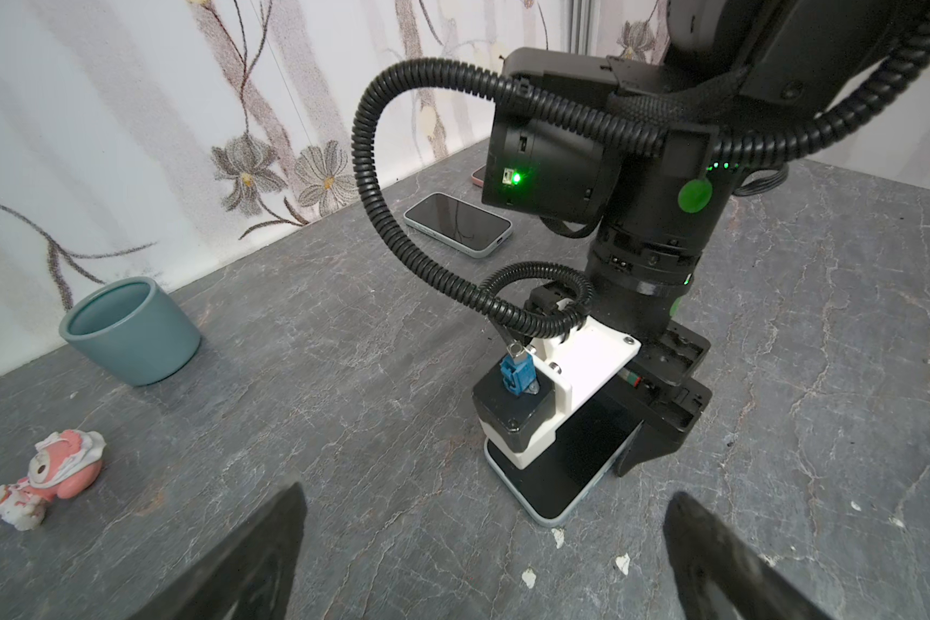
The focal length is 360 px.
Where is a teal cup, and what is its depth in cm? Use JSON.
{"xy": [127, 327], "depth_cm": 31.8}
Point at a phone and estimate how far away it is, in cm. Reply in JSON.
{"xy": [458, 223], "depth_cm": 48.4}
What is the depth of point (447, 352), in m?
0.352
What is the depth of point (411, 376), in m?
0.337
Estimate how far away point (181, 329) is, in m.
0.363
